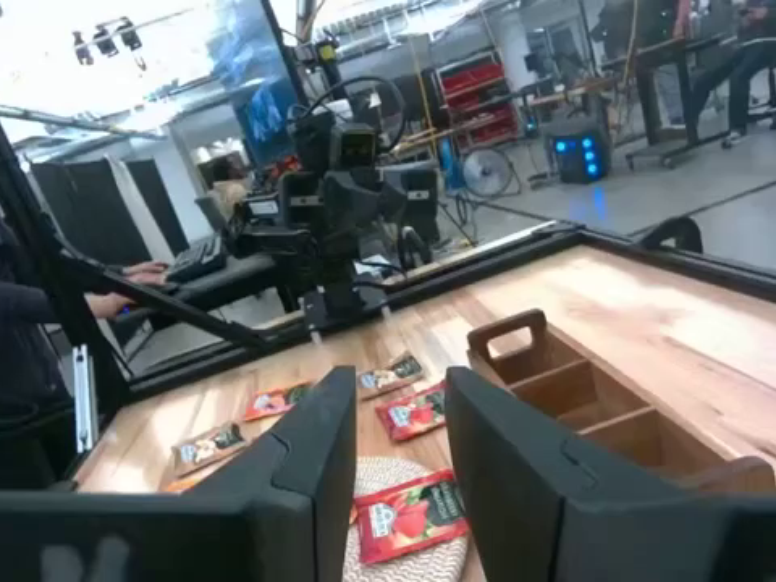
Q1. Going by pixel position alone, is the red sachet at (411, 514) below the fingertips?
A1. yes

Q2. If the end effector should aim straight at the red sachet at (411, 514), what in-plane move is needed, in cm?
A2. 2.9 cm to the right, then 20.3 cm down

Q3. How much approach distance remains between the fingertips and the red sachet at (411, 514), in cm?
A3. 17.7 cm

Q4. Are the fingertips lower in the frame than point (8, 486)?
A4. no

